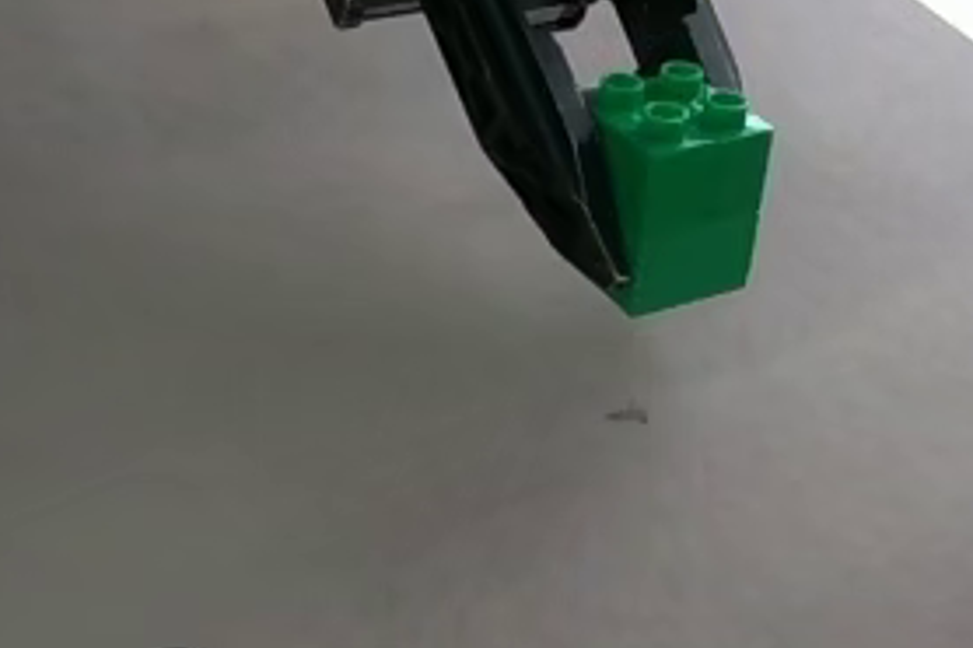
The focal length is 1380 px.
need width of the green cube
3.0 cm
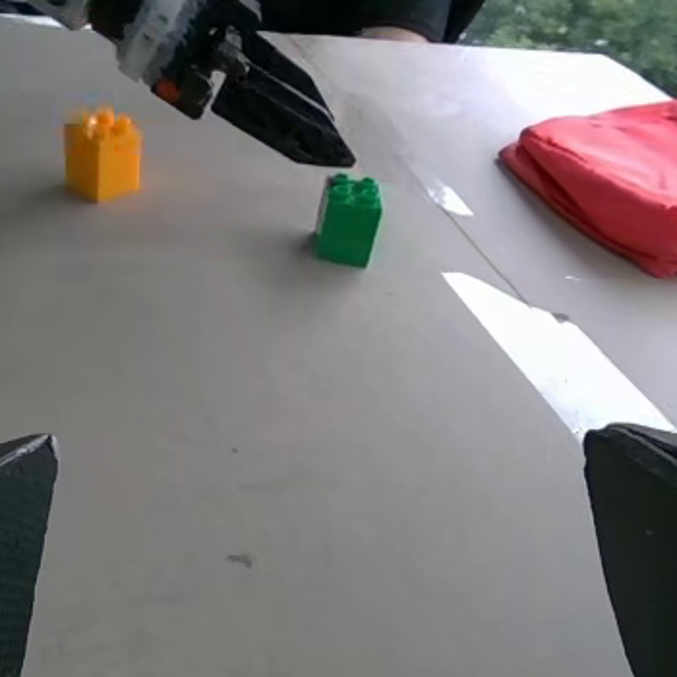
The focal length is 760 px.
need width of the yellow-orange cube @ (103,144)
4.1 cm
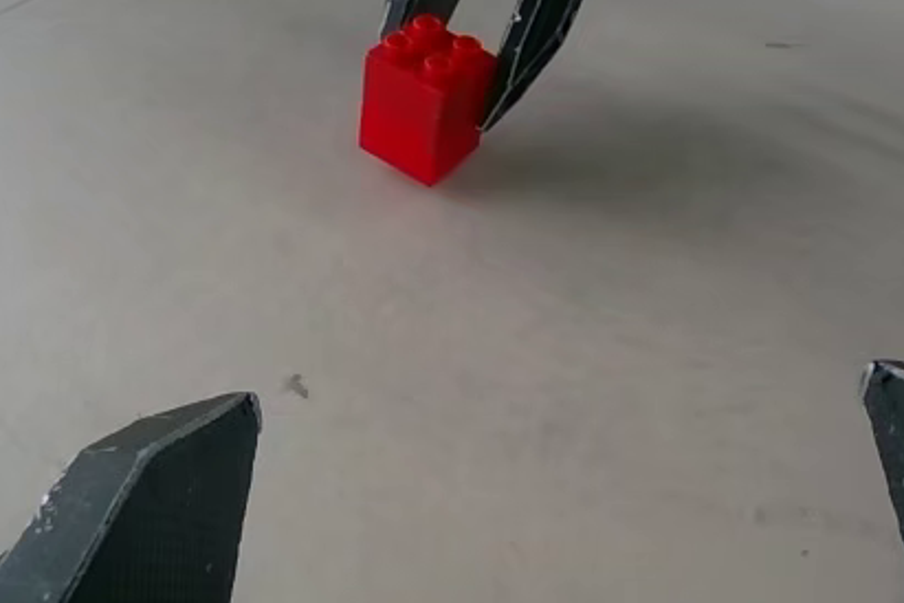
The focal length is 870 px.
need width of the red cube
3.9 cm
